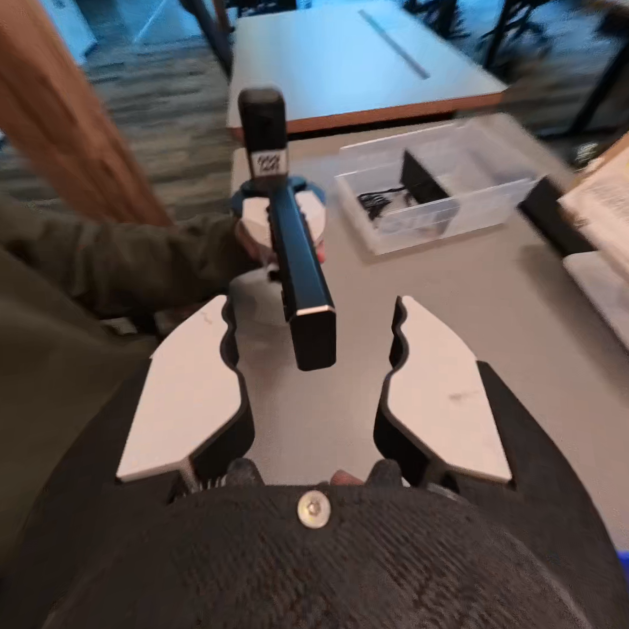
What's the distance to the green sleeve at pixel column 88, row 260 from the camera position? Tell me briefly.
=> That's 373 millimetres.
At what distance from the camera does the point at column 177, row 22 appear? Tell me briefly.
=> The depth is 4200 millimetres.
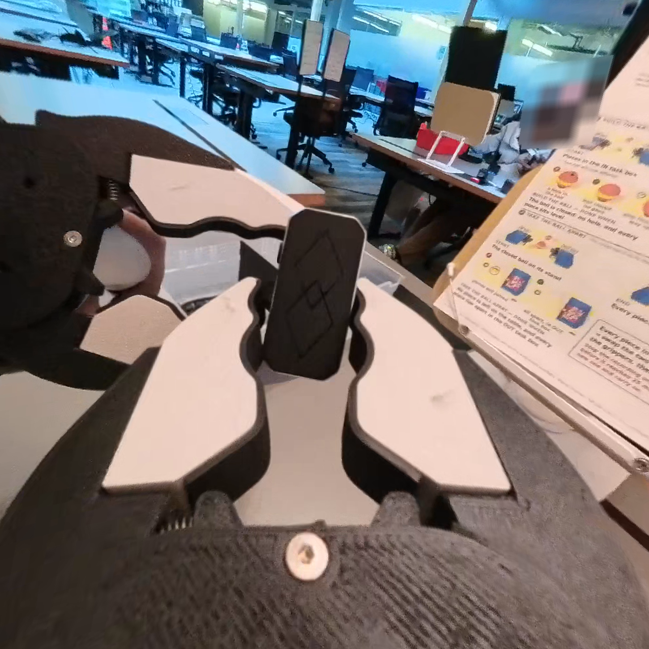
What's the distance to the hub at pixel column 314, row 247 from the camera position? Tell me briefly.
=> That's 108 millimetres.
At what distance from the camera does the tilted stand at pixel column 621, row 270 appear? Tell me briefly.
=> The depth is 372 millimetres.
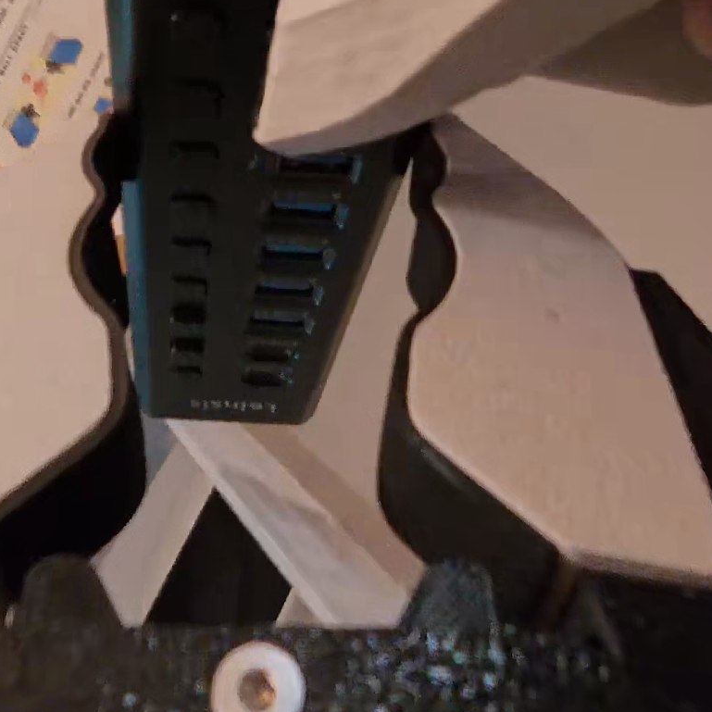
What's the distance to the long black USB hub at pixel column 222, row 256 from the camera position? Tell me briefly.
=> That's 137 millimetres.
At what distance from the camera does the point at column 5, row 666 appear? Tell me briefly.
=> The depth is 54 millimetres.
